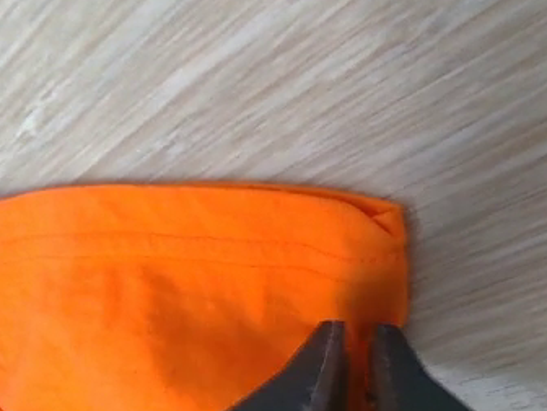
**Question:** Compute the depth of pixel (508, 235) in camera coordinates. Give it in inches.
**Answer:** Somewhere near 5 inches.

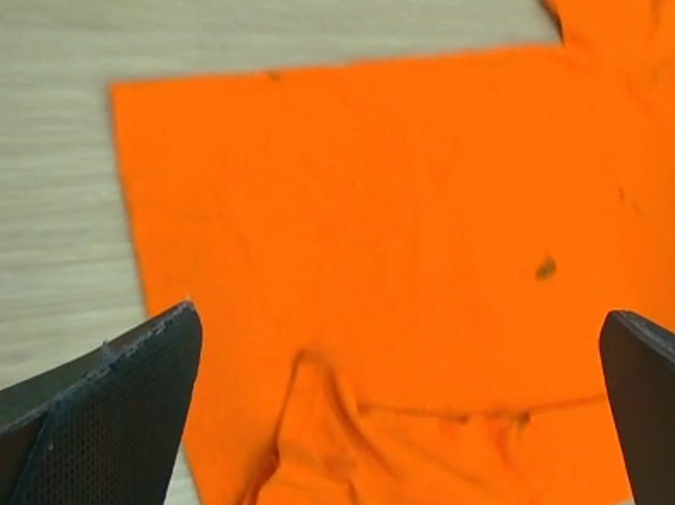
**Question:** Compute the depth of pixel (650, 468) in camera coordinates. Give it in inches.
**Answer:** Somewhere near 5 inches.

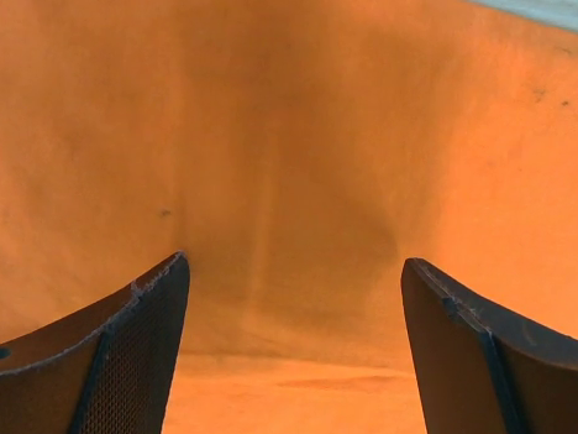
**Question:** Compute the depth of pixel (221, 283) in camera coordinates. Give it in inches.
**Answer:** Somewhere near 6 inches.

